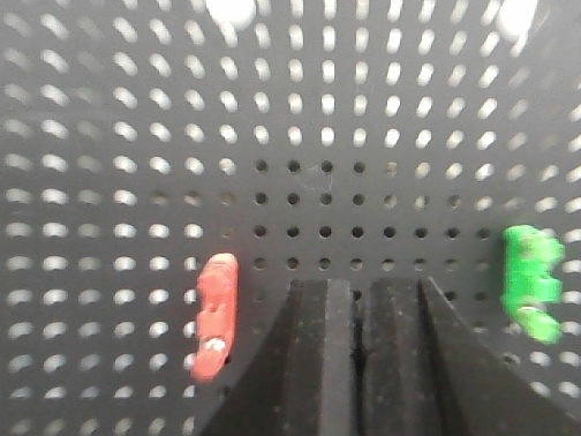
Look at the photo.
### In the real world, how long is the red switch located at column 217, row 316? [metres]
0.057 metres

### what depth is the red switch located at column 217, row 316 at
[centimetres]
24.5 centimetres

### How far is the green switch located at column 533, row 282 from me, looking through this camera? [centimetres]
24.8 centimetres

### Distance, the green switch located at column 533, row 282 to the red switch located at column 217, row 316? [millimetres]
136 millimetres

